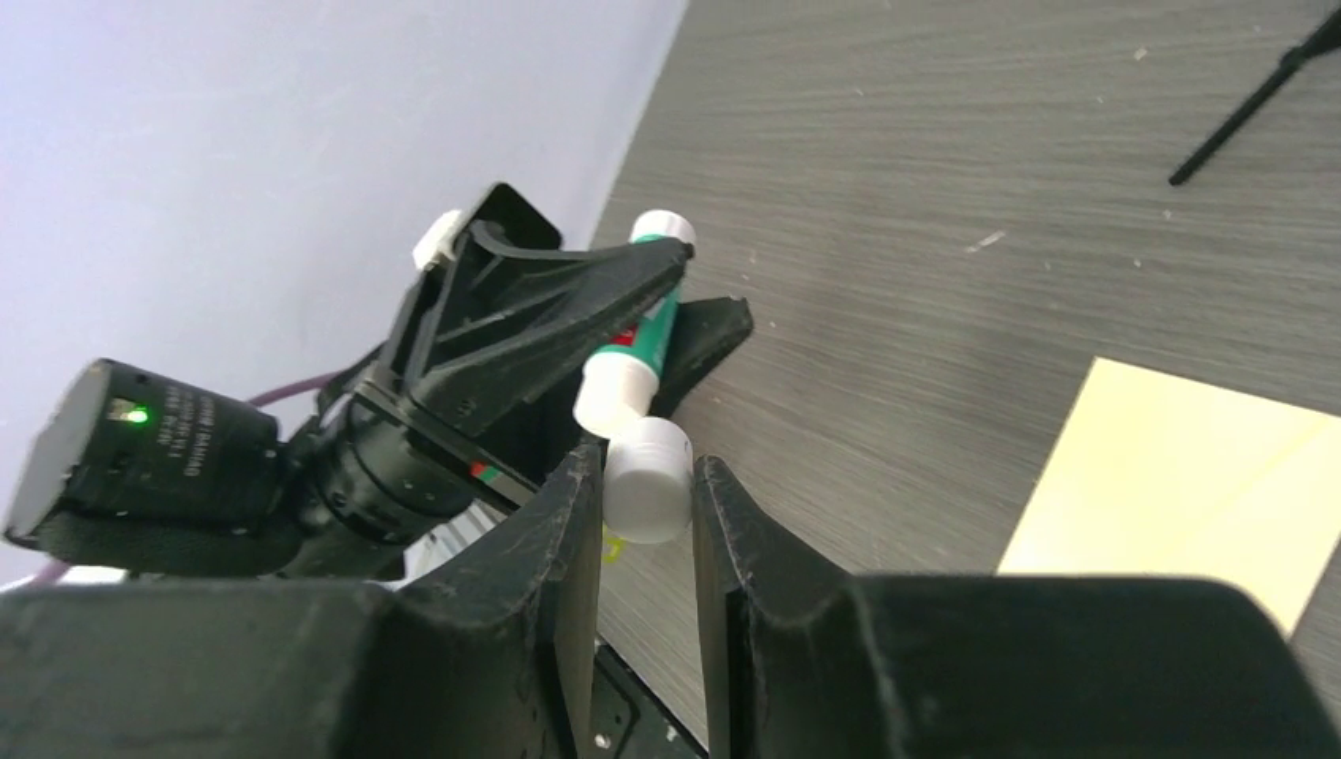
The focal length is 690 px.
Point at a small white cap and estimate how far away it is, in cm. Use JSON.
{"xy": [649, 459], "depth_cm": 13.9}
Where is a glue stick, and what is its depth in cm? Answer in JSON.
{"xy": [622, 370], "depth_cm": 17.1}
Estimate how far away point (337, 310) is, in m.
0.677
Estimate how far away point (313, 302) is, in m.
0.661
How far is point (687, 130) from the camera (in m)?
0.664
